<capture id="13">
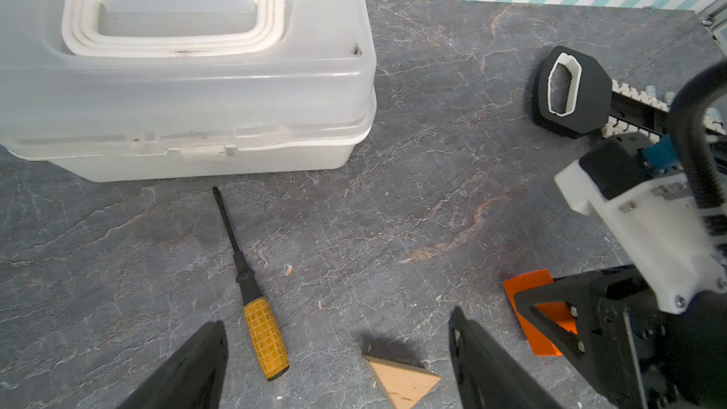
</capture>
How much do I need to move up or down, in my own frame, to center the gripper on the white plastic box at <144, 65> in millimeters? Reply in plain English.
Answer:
About 70 millimeters up.
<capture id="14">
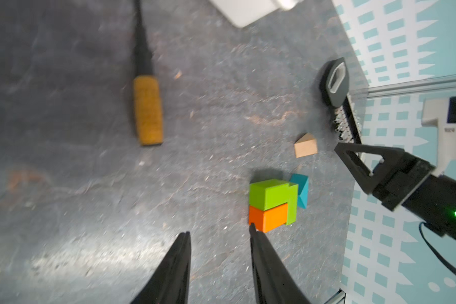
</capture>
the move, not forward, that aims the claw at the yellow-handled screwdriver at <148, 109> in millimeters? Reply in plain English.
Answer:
Slide 58 millimeters left and 51 millimeters up.
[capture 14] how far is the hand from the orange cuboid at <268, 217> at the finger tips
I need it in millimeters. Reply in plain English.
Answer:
roughly 168 millimeters
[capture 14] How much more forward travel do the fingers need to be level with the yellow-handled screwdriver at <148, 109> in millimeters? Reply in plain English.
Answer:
78 millimeters or so.
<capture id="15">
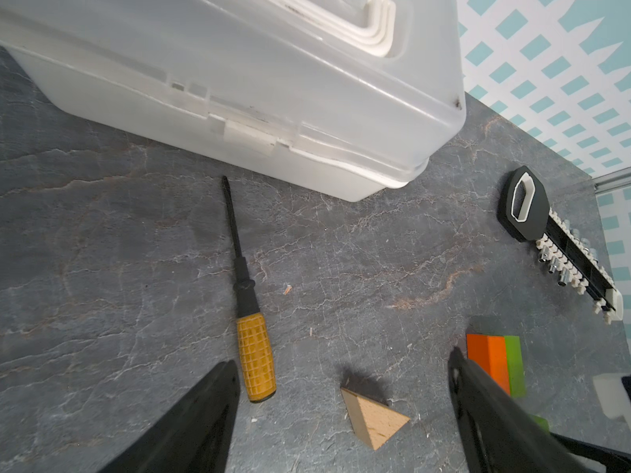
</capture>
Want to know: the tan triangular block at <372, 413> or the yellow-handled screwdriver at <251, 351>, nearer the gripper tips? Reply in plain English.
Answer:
The yellow-handled screwdriver is nearest.
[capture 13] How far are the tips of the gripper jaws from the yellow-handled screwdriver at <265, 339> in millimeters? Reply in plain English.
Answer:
148 millimeters, roughly.
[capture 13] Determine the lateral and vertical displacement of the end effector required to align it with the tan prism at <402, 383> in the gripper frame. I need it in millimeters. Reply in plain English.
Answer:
I'd say 50 millimeters right and 134 millimeters down.
